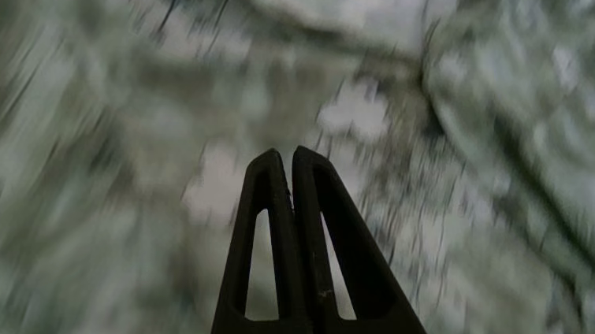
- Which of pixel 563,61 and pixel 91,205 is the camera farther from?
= pixel 563,61
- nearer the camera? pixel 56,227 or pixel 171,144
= pixel 56,227
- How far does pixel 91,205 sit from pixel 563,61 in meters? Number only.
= 0.38
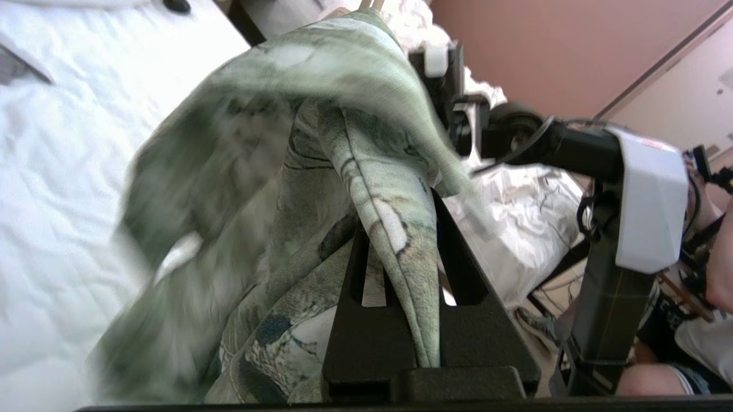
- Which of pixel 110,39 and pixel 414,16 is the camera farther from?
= pixel 414,16
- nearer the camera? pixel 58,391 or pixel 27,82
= pixel 58,391
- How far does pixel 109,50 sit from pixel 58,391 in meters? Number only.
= 0.62
